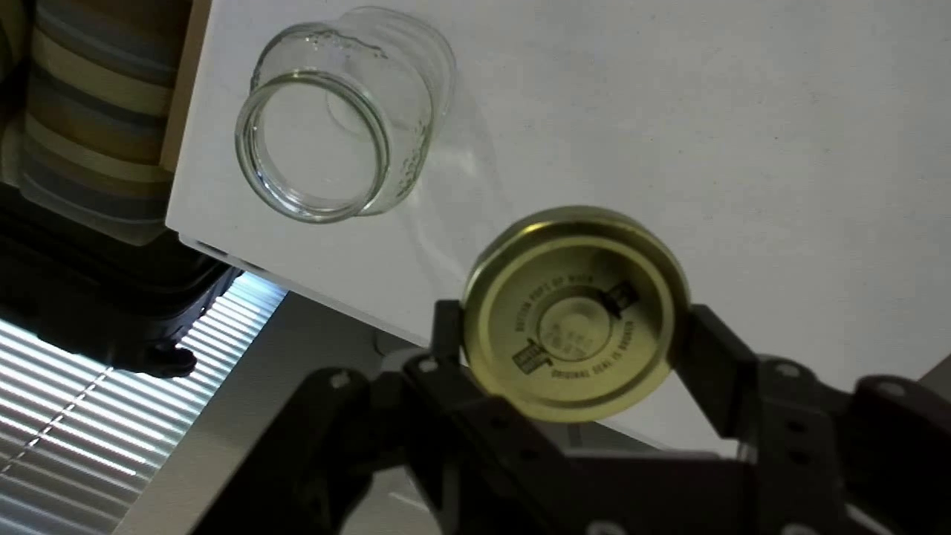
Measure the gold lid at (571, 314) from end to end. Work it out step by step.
Actual size ≈ 6.2 cm
Opposite edges: (463, 314), (685, 314)
Size in pixels = 685 - 463 = 222 px
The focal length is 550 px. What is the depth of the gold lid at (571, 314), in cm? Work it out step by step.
Distance from the camera = focal length × actual size / size in pixels = 550 × 6.2 / 222 = 15.4 cm
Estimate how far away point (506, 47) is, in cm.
34.6
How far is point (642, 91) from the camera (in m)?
0.35
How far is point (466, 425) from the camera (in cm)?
9.4
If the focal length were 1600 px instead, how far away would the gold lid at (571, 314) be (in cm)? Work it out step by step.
Distance from the camera = focal length × actual size / size in pixels = 1600 × 6.2 / 222 = 44.7 cm
